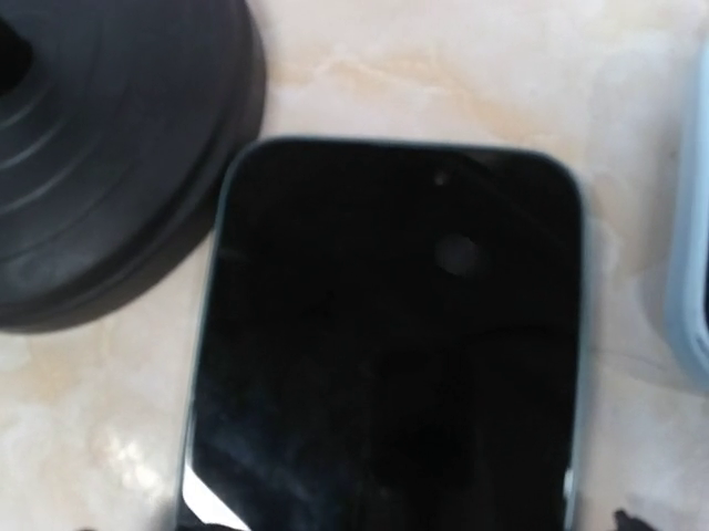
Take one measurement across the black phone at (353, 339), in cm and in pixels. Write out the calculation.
Real span ≈ 7.2 cm
Endpoints: (200, 331), (588, 352)
Apparent span = √((588 - 200)² + (352 - 331)²) = 389 px
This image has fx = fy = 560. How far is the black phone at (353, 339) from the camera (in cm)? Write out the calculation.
Depth = focal length · real span / apparent span = 560 · 7.2 / 389 = 10.4 cm
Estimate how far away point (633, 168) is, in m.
0.11
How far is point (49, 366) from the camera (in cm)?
11.5
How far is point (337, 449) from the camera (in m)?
0.10
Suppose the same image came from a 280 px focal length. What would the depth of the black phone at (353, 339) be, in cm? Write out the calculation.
Depth = focal length · real span / apparent span = 280 · 7.2 / 389 = 5.2 cm
